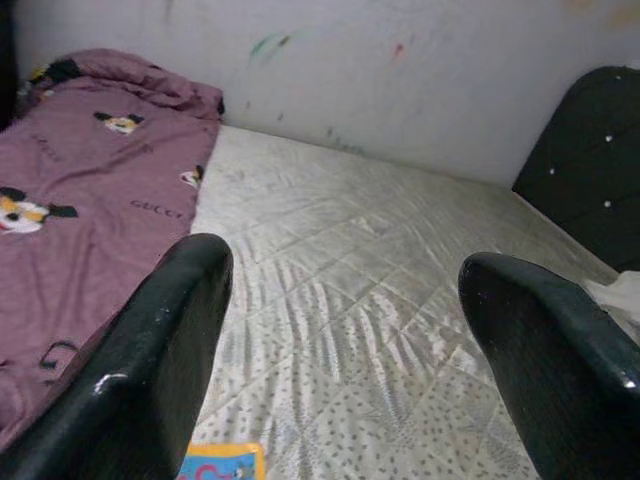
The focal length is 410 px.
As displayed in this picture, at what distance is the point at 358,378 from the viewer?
23.50 inches

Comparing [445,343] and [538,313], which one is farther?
[445,343]

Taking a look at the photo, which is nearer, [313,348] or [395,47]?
[313,348]

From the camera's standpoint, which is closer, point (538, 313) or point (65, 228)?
point (538, 313)

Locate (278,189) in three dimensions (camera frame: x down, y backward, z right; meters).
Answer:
(-0.127, -1.059, -0.113)

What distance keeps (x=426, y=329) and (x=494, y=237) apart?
24.22 inches

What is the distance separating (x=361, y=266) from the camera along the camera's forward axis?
2.818ft

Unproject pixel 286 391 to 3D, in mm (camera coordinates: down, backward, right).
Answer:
(205, -542, -47)

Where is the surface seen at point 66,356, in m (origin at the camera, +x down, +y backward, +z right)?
(0.137, -0.466, -0.294)

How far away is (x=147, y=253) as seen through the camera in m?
0.672

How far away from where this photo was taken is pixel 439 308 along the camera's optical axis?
0.809m

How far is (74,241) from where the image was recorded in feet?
2.120

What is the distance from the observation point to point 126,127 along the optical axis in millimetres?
1034

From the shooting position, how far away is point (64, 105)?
103.8cm

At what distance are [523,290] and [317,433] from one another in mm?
489

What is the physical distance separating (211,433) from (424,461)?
26.8 cm

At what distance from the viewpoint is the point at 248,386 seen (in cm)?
53.3

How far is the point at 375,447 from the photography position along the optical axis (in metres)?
0.509

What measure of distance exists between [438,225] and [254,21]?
832 millimetres

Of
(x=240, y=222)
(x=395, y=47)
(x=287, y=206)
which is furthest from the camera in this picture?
(x=395, y=47)

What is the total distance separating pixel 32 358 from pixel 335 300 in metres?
0.450

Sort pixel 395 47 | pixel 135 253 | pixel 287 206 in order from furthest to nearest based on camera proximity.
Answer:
pixel 395 47
pixel 287 206
pixel 135 253
